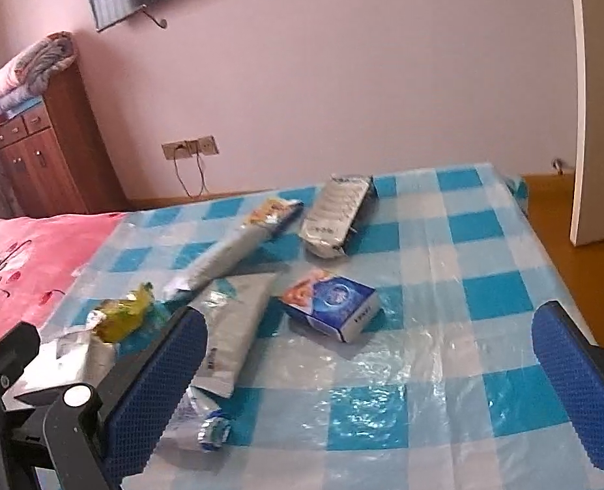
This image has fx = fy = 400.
What is the distance between the camera and the surface at (296, 465)?
Answer:
I'd say 252 millimetres.
Calculate the distance from the surface at (408, 384) to the surface at (445, 238).
Answer:
About 188 millimetres.
How far is the surface at (147, 272) away from the surface at (466, 190)?
Answer:
Roughly 428 millimetres in a straight line.
In this picture, how far from the camera is the surface at (408, 384)?
Answer:
Around 283 millimetres.
Quick one: depth of the surface at (460, 365)?
Answer:
Looks like 281 millimetres.
What depth does the camera see the surface at (466, 190) at?
Answer:
Roughly 477 millimetres.
depth check: the surface at (147, 272) beyond the surface at (445, 238)?
Answer:
Yes.
What's the camera's distance to the surface at (283, 231)?
Answer:
Estimated at 502 millimetres.
